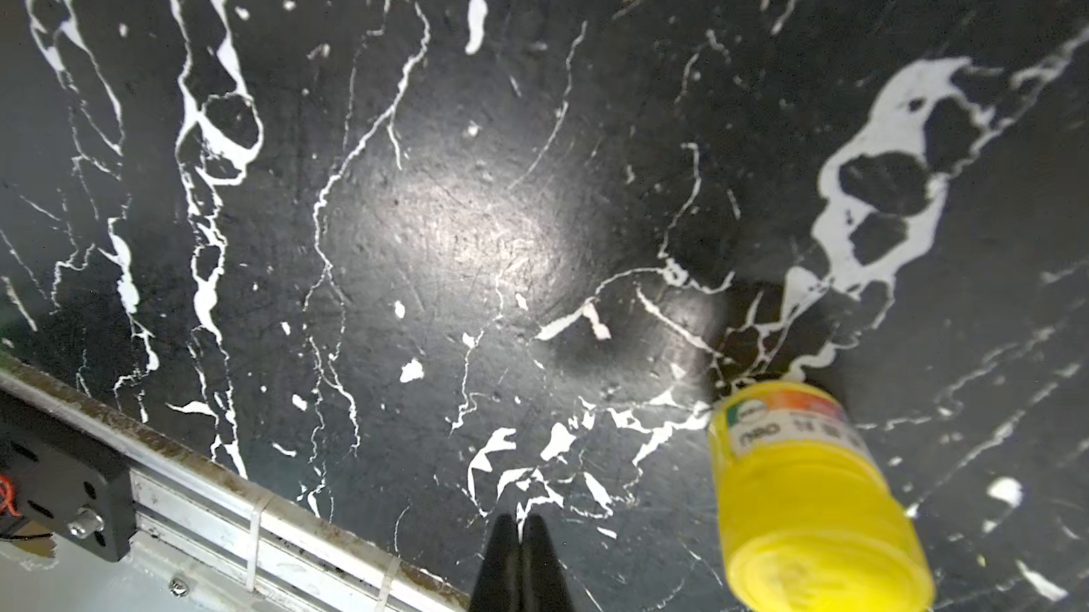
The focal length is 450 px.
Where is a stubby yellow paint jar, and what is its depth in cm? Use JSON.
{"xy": [821, 549], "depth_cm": 7.9}
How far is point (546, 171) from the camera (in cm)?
10.3
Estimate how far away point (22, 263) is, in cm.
16.4
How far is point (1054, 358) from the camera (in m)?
0.093
